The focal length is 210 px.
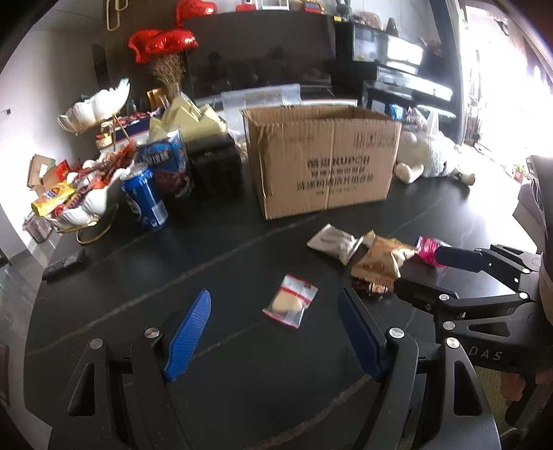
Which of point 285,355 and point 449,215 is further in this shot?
point 449,215

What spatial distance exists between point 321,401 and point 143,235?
0.370 m

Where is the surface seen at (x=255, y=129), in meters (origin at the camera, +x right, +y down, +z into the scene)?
(-0.023, -0.129, 0.236)

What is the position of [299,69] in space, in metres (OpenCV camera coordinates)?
(0.202, -1.325, 1.310)

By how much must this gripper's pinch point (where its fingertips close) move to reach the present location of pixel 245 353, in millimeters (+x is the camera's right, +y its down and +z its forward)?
(-30, 89, 66)

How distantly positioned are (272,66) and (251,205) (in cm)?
152.4

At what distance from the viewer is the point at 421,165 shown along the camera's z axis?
0.398 m

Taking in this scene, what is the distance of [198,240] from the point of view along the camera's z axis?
318mm

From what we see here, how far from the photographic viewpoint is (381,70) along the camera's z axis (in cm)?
103.0

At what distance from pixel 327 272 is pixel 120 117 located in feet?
5.776

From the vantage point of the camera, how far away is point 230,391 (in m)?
0.167

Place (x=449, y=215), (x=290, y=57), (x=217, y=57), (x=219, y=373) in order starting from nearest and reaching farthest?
(x=219, y=373)
(x=449, y=215)
(x=217, y=57)
(x=290, y=57)

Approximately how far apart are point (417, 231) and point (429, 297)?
0.817 feet

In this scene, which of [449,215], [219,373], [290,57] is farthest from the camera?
[290,57]

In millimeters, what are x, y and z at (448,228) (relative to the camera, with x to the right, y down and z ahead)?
(328, -12, 301)

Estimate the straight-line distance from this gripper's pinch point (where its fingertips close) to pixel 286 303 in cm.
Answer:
10.7

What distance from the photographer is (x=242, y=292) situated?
0.823ft

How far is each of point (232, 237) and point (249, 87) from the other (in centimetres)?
153.6

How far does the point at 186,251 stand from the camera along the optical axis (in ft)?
0.990

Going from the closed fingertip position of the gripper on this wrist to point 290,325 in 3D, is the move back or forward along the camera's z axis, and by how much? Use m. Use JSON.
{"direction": "forward", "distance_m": 0.083}

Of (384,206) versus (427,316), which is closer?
(427,316)

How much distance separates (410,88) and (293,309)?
6.474ft

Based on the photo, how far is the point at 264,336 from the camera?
0.210m

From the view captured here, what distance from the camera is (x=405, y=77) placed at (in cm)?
108.5

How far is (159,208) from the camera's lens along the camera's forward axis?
0.325m

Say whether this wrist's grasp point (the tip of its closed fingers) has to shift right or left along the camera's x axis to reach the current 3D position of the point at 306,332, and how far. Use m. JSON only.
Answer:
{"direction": "right", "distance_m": 0.035}

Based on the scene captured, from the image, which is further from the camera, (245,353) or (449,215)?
(449,215)
